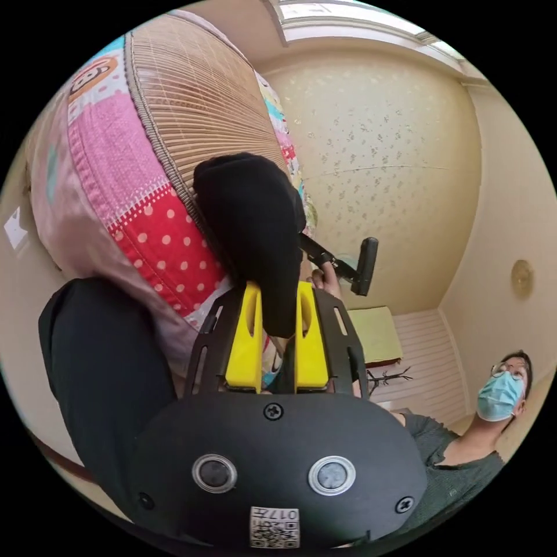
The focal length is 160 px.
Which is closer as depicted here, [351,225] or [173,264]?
[173,264]

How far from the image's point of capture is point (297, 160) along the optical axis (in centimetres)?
132.5

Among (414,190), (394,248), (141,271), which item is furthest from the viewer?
(394,248)

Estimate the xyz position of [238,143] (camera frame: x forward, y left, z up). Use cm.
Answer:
(27.2, 9.4, 30.9)

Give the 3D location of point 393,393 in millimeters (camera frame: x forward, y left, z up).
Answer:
(1877, -1783, -1738)

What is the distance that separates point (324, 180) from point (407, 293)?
227.2cm

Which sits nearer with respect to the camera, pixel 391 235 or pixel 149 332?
pixel 149 332

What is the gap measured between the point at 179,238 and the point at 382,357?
2.81 meters

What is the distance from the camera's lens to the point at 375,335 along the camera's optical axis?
232.3 centimetres

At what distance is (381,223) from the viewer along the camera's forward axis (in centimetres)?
163.1

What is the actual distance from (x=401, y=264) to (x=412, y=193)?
3.320 feet

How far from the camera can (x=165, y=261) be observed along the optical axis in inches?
5.29

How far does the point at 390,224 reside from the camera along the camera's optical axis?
5.300 feet

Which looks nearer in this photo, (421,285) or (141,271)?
(141,271)

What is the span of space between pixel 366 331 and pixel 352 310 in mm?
442

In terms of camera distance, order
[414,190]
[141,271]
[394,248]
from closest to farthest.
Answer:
[141,271] → [414,190] → [394,248]

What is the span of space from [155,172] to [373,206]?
6.451ft

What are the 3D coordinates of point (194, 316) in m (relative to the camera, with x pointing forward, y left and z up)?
(0.179, 0.104, -0.039)

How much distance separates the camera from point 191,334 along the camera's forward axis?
190 mm

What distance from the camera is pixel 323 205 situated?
1617mm

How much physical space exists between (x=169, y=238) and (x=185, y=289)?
0.06 meters

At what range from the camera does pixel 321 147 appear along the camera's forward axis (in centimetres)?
120.7

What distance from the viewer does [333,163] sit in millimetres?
1299
